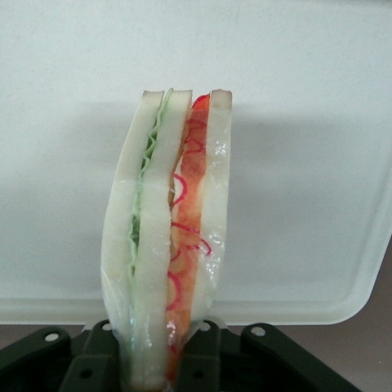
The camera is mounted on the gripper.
Operator: What's the range from the camera to point column 355, row 166, in cm?
Robot: Approx. 24.9 centimetres
Operator: distance from camera to point column 87, row 15, in cm?
Robot: Approx. 19.4 centimetres
Operator: does point column 104, row 203 sit closer to the lens than the sandwich at column 168, row 237 does
Robot: No
